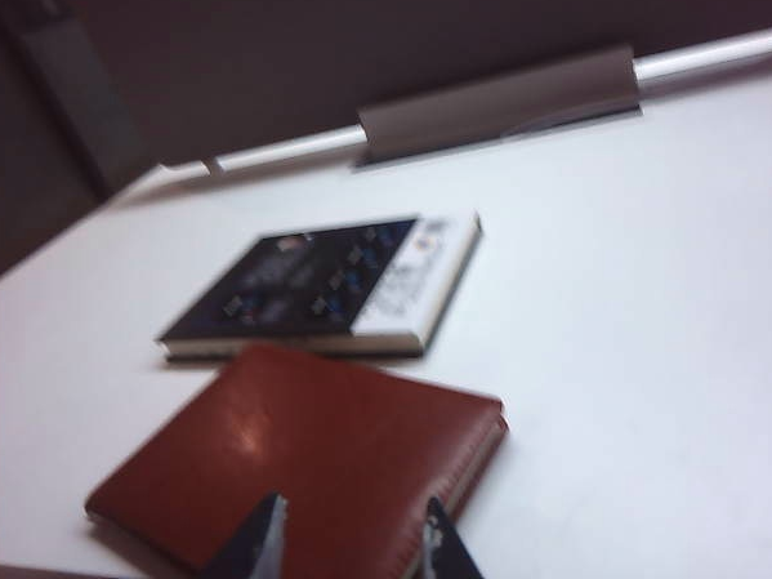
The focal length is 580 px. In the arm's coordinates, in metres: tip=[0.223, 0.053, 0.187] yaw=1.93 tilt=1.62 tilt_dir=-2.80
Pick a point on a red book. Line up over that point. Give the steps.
Red book: pixel (307, 462)
Where the gripper would land: below the picture
Error right in the picture ≈ -0.103 m
Error up in the picture ≈ 0.166 m
Picture right, in the arm's axes = (cos(yaw), sin(yaw)) = (cos(1.93), sin(1.93)) = (-0.352, 0.936)
Picture up, in the arm's axes = (-sin(yaw), cos(yaw)) = (-0.936, -0.352)
Move = error right · picture right + error up · picture up = -0.103 · (-0.352, 0.936) + 0.166 · (-0.936, -0.352) = (-0.119, -0.155) m
Target = tip + move = (0.223, 0.053) + (-0.119, -0.155) = (0.104, -0.102) m
Distance to move = √((-0.119)² + (-0.155)²) = 0.195 m
Lined up before moving (within 0.02 m)? 0.195 ≥ 0.02, so no
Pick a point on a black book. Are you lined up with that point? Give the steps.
Black book: pixel (325, 284)
Where the gripper would land: below the picture
Error right in the picture ≈ -0.117 m
Error up in the picture ≈ 0.353 m
Picture right, in the arm's axes = (cos(yaw), sin(yaw)) = (cos(1.93), sin(1.93)) = (-0.352, 0.936)
Picture up, in the arm's axes = (-sin(yaw), cos(yaw)) = (-0.936, -0.352)
Move = error right · picture right + error up · picture up = -0.117 · (-0.352, 0.936) + 0.353 · (-0.936, -0.352) = (-0.289, -0.234) m
Target = tip + move = (0.223, 0.053) + (-0.289, -0.234) = (-0.066, -0.181) m
Distance to move = √((-0.289)² + (-0.234)²) = 0.372 m
Lined up (within 0.02 m)? 0.372 ≥ 0.02, so no
